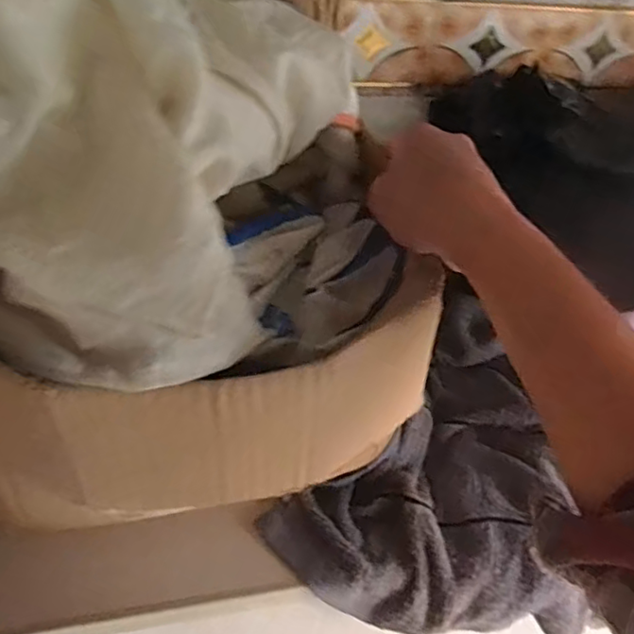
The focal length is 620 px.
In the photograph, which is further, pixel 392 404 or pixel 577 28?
pixel 577 28

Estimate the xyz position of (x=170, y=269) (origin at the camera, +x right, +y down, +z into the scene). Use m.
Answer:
(-0.056, -0.019, 0.241)

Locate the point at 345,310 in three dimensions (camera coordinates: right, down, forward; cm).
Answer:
(1.6, -0.4, 32.8)

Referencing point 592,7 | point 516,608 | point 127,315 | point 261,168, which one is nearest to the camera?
point 127,315

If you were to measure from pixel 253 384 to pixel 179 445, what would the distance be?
1.89 inches

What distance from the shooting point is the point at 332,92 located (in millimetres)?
338

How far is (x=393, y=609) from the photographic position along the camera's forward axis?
0.42 meters

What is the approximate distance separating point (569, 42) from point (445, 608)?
0.49 m

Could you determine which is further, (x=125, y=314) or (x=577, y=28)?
(x=577, y=28)

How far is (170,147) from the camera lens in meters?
0.26

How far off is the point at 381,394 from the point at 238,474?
0.271ft

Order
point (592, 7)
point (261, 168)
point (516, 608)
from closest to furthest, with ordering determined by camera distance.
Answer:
point (261, 168)
point (516, 608)
point (592, 7)

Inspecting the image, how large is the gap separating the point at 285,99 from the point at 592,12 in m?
0.36

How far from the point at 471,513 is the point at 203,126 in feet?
1.03

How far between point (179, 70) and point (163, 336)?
0.12 metres

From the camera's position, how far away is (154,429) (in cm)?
26.9

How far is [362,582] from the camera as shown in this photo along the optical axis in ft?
1.32

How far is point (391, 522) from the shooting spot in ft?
1.40

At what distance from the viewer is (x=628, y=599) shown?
23.2 centimetres

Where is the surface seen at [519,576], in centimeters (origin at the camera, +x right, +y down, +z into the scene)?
(13.6, 17.3, 40.9)

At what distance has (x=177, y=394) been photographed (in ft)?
0.83

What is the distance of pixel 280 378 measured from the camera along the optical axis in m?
0.26

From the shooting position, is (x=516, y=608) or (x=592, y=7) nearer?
(x=516, y=608)
